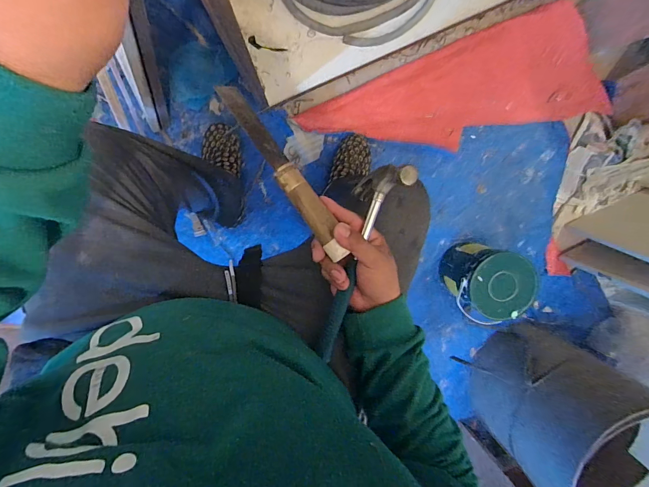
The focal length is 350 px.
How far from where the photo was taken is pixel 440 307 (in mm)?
1046

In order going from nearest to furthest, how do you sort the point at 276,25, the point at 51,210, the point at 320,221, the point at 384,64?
the point at 51,210
the point at 320,221
the point at 276,25
the point at 384,64

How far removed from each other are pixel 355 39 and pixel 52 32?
827mm

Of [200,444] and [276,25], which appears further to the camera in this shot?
[276,25]

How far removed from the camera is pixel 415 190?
1.611 feet

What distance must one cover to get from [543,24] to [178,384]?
119.7cm

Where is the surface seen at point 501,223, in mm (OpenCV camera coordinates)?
(513, -57, 1006)

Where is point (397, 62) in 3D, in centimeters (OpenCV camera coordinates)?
(19.9, -49.6, 95.0)

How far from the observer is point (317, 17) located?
30.76 inches

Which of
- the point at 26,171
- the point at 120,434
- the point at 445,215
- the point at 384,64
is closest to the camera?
the point at 26,171

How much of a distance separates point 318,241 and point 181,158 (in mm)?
433

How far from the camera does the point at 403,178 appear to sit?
0.376 meters

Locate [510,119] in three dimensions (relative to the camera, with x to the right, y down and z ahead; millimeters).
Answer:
(531, -353, 988)

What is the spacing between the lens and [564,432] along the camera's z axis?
30.57 inches

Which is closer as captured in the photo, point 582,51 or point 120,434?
point 120,434

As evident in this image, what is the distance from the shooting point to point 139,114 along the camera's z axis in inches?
34.36

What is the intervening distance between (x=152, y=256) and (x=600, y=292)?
3.825 ft

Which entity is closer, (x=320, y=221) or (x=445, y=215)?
(x=320, y=221)

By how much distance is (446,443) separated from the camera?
385 mm

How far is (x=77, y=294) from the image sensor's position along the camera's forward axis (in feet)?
1.371

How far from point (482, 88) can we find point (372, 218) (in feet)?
2.582

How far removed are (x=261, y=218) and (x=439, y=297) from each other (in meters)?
0.586

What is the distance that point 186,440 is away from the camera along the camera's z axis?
237 mm
